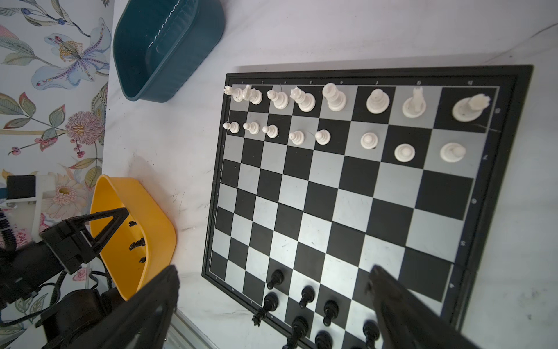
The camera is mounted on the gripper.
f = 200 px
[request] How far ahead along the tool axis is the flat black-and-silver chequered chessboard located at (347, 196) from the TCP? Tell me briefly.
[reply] Around 11.5 centimeters to go.
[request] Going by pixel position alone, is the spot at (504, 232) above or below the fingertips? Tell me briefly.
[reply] The spot at (504, 232) appears above the fingertips in the image.
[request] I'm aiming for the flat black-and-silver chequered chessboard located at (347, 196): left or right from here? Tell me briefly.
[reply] Right, as far as I can tell.
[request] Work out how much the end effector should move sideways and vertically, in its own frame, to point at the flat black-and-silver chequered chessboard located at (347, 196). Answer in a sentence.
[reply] Move 8.5 centimeters right and 3.8 centimeters down.
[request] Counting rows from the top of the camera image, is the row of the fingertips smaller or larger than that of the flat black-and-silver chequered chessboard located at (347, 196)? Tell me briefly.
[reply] The row number is larger for the fingertips.
